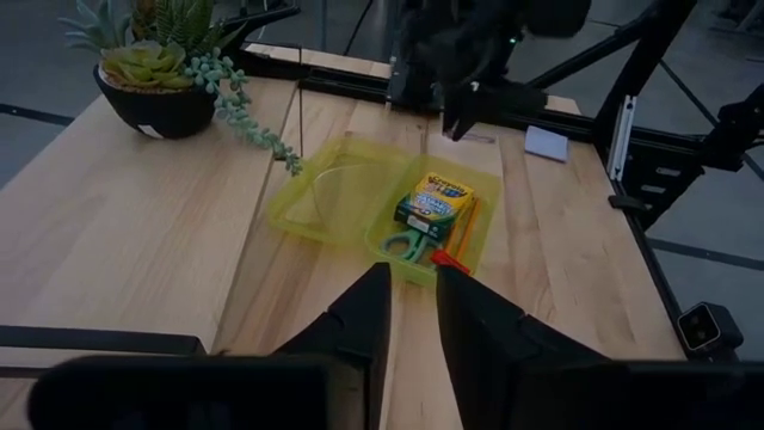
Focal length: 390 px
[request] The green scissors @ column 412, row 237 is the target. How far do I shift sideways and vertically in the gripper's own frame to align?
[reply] Right by 1.0 in / down by 5.6 in.
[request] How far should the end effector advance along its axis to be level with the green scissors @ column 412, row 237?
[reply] About 14.8 in.
